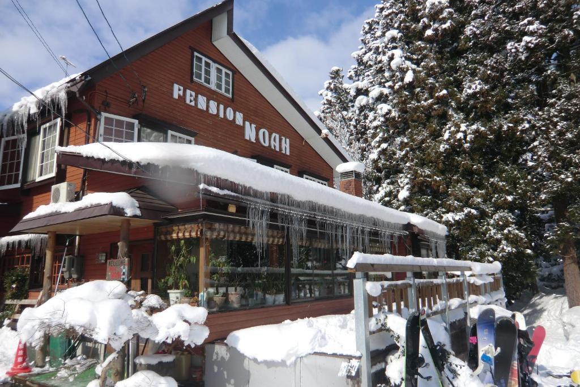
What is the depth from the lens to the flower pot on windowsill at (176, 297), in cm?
696.5
